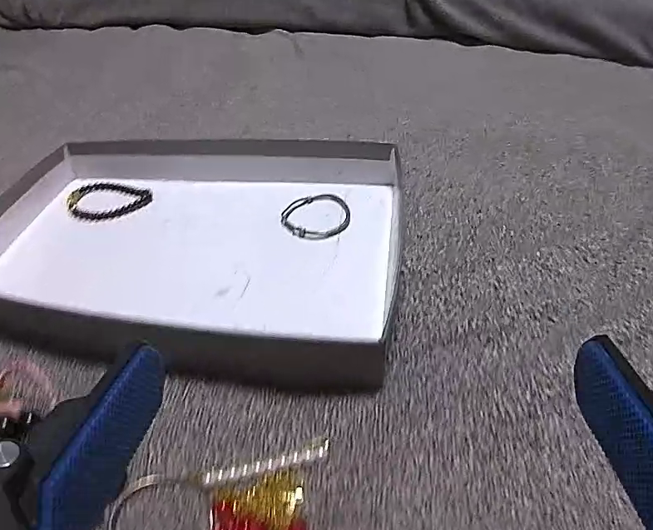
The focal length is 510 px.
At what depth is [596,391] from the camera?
96 mm

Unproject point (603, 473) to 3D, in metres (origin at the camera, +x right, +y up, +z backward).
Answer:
(0.118, -0.096, -0.188)

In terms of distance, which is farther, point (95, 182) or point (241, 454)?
point (95, 182)

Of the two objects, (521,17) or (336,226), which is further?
(521,17)

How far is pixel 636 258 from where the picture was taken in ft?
0.98

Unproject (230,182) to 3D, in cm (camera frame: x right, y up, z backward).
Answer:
(-7.6, 6.3, -39.4)

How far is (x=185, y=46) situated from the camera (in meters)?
0.68

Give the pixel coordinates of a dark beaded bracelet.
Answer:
(111,199)

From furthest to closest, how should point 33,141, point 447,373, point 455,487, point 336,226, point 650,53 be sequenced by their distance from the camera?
point 650,53 → point 33,141 → point 336,226 → point 447,373 → point 455,487

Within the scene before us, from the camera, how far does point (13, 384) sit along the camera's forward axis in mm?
242

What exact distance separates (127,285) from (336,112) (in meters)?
0.28

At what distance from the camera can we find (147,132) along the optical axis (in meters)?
0.48

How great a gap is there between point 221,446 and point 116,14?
0.84 metres

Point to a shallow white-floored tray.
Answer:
(171, 317)

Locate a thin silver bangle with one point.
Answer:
(317, 213)

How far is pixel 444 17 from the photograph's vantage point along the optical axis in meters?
0.66

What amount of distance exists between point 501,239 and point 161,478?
0.823 ft

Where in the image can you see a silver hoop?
[159, 521]

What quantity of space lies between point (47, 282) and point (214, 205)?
13.5cm

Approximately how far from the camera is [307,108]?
0.51 meters

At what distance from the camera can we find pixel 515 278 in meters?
0.29
